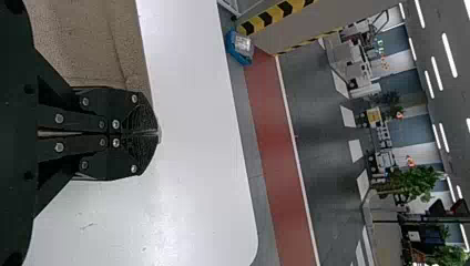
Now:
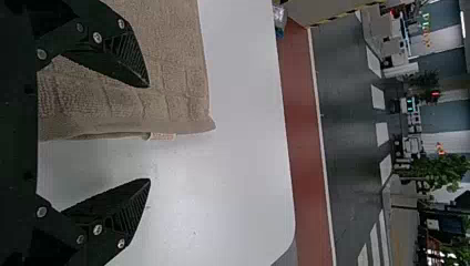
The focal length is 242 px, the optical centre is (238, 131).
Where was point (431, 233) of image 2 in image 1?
[414, 245]
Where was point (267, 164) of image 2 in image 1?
[225, 182]
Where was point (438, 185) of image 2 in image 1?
[413, 196]
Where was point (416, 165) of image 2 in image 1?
[390, 179]
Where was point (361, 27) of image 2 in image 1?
[325, 53]
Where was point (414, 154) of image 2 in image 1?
[387, 168]
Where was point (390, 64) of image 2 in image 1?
[356, 86]
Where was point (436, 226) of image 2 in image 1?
[417, 238]
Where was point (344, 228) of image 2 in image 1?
[329, 248]
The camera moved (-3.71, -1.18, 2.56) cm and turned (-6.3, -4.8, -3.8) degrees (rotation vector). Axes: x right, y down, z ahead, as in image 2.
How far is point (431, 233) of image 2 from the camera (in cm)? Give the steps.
In image 1: (414, 245)
Lens distortion: small
With the camera's turn undone = (414, 245) rotated by (6.3, 4.8, 3.8) degrees = (430, 232)
Parallax in x = 430 - 431 = -1 px, too small to triangulate
Depth by eye: about 1028.0 cm
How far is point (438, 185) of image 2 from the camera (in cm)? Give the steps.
In image 1: (413, 196)
Lens distortion: small
With the camera's turn undone = (413, 196) rotated by (6.3, 4.8, 3.8) degrees = (436, 184)
Parallax in x = 436 - 438 = -2 px, too small to triangulate
Depth by eye: about 682.3 cm
